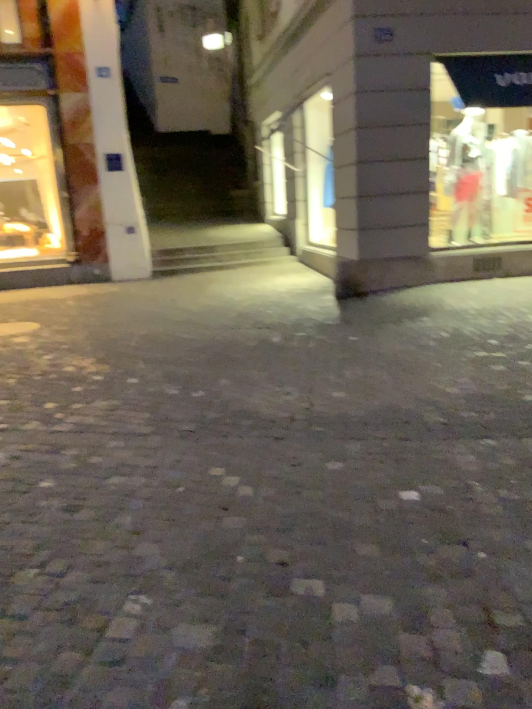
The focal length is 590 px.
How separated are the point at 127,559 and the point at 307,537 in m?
0.67

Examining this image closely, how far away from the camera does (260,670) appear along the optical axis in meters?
1.62

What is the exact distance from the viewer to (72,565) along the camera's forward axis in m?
2.15

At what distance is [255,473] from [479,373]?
2.03 m

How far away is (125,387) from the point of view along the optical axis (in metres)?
4.24

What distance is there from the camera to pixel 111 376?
4.51 meters

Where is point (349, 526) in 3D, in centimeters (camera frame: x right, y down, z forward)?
(33, 70, 232)

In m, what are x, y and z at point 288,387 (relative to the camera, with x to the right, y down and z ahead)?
(0.16, 0.28, 4.06)

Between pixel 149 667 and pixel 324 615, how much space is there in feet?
1.76

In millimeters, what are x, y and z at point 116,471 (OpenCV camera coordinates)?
(-732, 613, 2928)

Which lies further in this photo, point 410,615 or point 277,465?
point 277,465

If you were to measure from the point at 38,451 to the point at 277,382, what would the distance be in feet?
5.45

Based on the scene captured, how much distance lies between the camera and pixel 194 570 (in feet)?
6.80

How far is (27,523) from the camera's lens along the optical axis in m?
2.47

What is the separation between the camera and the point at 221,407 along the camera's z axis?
12.4 feet

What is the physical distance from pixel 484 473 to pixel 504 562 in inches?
27.4

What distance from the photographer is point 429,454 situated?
116 inches

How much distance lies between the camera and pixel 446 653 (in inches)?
65.1

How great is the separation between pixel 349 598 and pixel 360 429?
1472 millimetres

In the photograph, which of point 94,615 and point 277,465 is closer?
point 94,615
